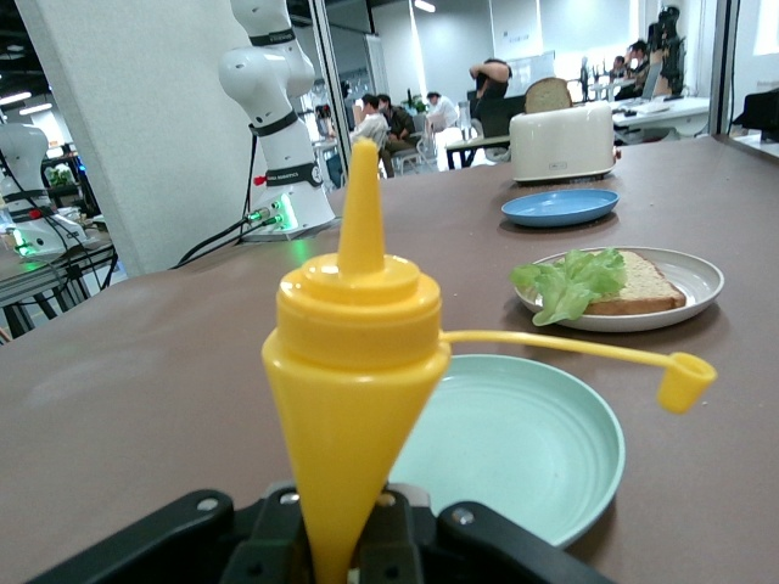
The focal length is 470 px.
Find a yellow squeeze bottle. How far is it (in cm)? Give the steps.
Location: (356, 353)
Edge pixels: (276, 330), (425, 401)
Apparent size = √((425 − 276)² + (401 − 330)²) = 165 px
Real size ≈ 3.6 cm
Distance = focal length × real size ÷ apparent size = 470 × 3.6 ÷ 165 = 10.3 cm
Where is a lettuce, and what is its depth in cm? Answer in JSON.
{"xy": [569, 282], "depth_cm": 46.8}
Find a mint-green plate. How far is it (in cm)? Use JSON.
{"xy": [513, 437], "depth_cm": 32.2}
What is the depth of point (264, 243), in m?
1.047
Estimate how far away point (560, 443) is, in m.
0.306
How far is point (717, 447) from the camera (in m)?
0.289
